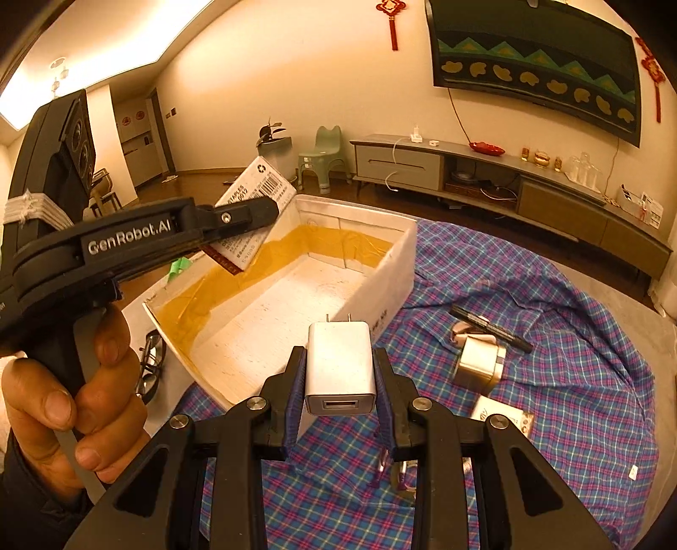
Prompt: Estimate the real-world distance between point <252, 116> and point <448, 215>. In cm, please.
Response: 230.3 centimeters

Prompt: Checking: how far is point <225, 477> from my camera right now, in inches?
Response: 1.8 inches

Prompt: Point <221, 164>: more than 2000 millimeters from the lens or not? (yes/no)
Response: yes

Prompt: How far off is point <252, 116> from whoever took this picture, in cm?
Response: 230.6 centimeters

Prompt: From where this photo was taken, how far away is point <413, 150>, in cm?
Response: 136.7 centimeters

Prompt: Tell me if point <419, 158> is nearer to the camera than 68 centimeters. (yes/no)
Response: no

